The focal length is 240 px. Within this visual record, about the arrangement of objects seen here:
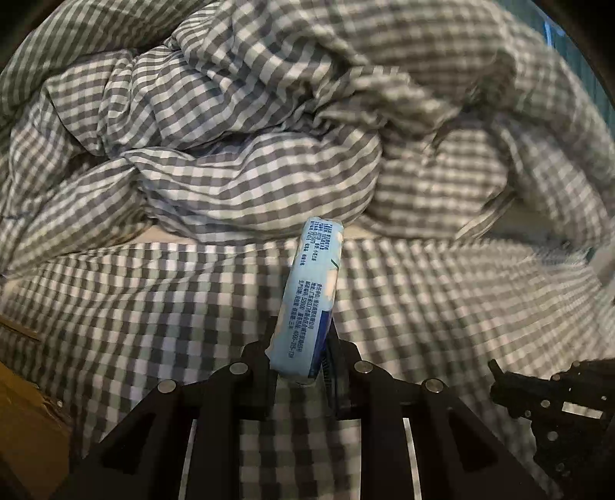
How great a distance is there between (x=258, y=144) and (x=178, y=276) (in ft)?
0.465

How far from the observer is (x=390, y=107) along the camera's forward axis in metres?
0.163

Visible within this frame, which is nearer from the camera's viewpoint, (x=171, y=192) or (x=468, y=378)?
(x=468, y=378)

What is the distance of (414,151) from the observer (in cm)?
21.3

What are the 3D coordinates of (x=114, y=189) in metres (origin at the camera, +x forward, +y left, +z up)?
(0.170, 0.179, 0.071)

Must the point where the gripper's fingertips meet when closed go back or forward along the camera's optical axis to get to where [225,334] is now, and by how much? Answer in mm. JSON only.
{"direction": "forward", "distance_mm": 21}

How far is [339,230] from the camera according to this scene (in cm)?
10.9

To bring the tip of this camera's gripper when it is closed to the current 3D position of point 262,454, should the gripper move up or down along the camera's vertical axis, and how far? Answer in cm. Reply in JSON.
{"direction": "down", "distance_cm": 6.8}

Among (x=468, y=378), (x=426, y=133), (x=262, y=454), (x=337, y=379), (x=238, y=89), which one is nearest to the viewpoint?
(x=337, y=379)

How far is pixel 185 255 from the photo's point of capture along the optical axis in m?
0.199

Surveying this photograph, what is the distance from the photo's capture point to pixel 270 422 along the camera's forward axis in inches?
4.44

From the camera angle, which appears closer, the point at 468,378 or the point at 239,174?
the point at 468,378

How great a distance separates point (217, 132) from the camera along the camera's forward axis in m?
0.191

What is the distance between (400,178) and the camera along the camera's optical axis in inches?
8.58

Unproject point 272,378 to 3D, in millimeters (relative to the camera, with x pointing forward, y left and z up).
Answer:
(77, 10, -41)

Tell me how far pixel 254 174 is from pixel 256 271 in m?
0.088

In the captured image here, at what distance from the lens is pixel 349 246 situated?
0.220 m

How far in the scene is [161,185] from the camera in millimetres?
177

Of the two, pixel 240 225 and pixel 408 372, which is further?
pixel 240 225

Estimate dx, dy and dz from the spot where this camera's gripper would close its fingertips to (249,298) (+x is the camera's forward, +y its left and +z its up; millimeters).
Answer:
(44, 37, 8)

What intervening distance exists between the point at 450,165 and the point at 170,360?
0.318 meters

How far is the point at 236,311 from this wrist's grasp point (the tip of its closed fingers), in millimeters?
58

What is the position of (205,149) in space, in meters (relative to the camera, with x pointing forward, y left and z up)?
(0.207, 0.095, 0.115)

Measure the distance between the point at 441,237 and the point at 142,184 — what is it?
0.314 meters

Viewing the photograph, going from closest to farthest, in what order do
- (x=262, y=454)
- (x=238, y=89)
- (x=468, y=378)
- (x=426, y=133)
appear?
(x=262, y=454) → (x=468, y=378) → (x=238, y=89) → (x=426, y=133)

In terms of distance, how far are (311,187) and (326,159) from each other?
32 mm
